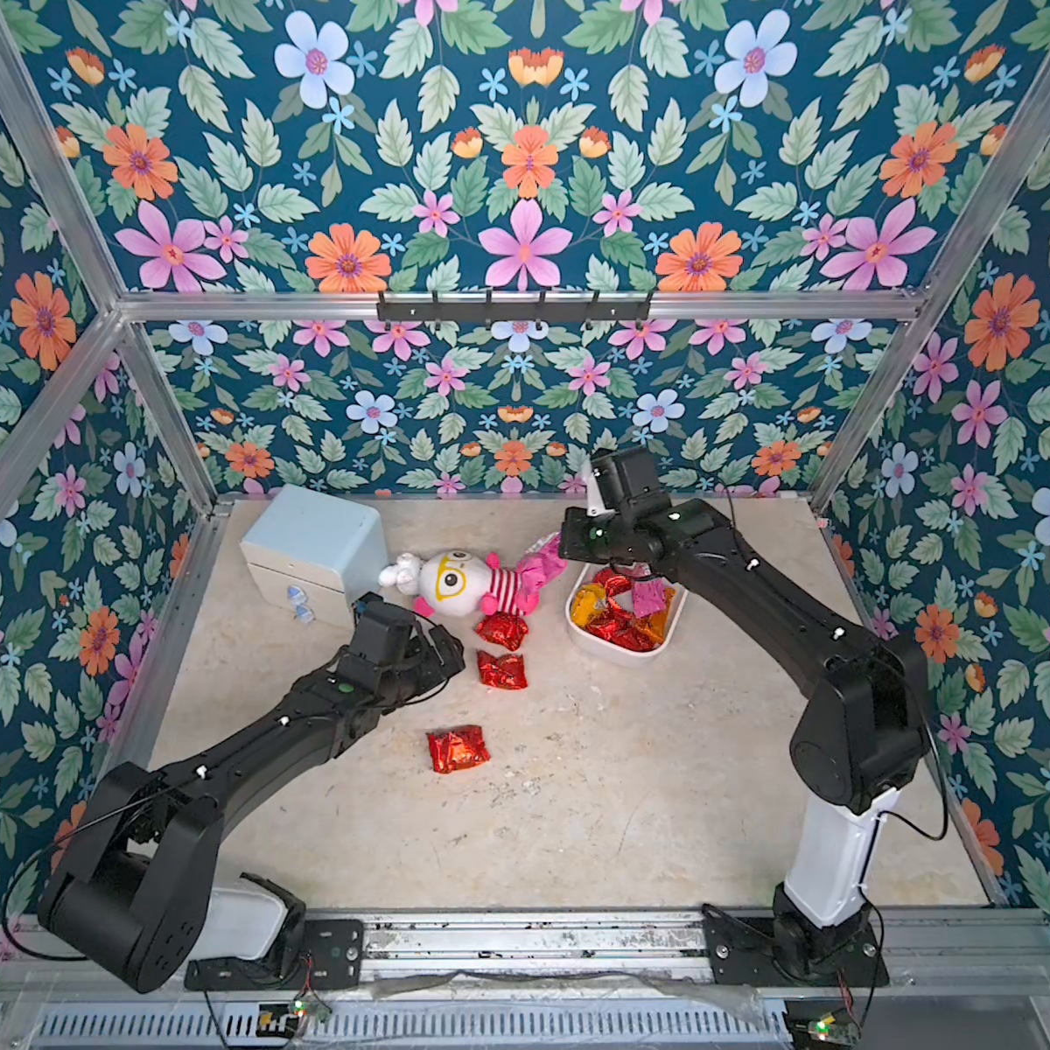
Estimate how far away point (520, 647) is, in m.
1.003
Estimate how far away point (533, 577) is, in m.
0.861
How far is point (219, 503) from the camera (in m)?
1.256
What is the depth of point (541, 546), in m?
0.911
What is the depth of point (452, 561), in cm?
103.6
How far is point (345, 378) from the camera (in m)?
1.068
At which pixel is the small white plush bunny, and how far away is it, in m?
(402, 573), 1.056 m
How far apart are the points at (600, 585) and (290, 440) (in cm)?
60.6
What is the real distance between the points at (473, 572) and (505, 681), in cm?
18.0
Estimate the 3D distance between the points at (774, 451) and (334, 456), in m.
0.817
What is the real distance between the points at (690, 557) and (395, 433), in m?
0.679
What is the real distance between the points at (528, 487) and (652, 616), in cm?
38.1
